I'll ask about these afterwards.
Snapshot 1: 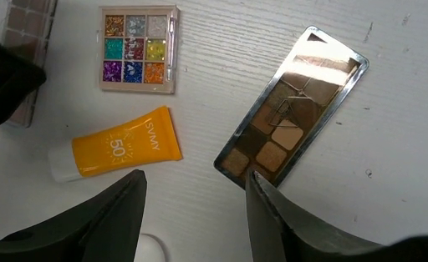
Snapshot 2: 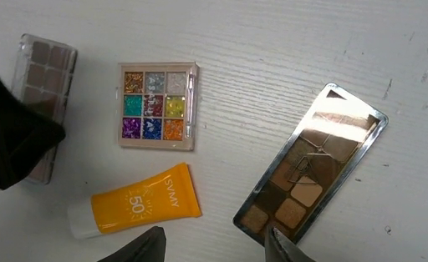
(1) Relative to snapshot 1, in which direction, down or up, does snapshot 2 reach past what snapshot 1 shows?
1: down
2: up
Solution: 2
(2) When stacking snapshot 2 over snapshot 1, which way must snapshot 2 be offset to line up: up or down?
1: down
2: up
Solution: 2
